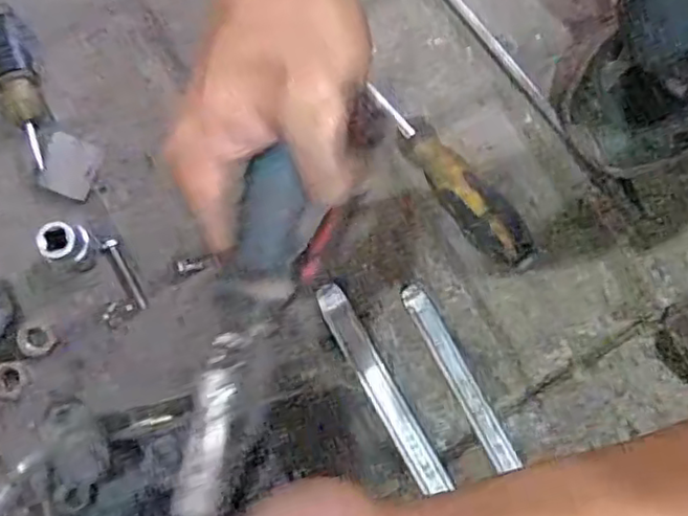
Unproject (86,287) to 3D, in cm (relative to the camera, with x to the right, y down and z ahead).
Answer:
(-18.9, 2.1, 51.5)

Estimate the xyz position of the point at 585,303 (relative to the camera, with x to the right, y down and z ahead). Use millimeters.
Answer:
(182, 34, 508)

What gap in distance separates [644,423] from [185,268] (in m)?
0.351

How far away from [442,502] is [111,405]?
30.4 cm

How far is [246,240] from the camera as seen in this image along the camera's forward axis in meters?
0.250

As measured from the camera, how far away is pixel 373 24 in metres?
0.541

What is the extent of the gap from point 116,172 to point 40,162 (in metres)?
0.055

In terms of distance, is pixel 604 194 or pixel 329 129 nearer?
pixel 329 129

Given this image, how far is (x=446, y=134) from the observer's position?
0.526 m

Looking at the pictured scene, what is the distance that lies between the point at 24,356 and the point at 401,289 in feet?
0.896

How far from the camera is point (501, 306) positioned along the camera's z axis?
51.1 centimetres

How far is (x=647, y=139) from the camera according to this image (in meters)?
0.480

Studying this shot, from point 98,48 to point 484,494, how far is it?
455 mm

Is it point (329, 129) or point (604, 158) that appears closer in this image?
point (329, 129)

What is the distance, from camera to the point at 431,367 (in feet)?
1.635

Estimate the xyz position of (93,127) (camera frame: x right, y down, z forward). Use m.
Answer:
(-0.190, -0.100, 0.533)

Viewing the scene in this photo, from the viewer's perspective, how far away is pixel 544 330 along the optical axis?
0.506 meters

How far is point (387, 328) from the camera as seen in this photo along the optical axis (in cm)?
50.2

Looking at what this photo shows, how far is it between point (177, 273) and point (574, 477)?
34.2cm

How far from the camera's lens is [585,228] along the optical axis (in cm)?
51.3

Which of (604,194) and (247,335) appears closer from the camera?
(247,335)
